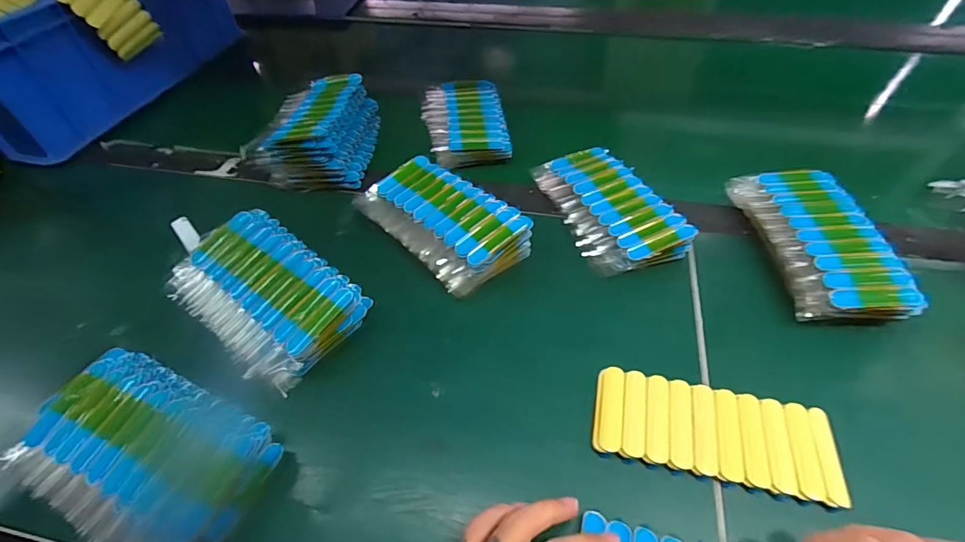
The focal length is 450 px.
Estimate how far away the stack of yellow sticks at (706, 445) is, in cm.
30.8
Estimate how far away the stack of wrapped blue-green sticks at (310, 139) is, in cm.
52.1
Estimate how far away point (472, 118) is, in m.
0.539
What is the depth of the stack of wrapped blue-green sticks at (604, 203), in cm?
43.3
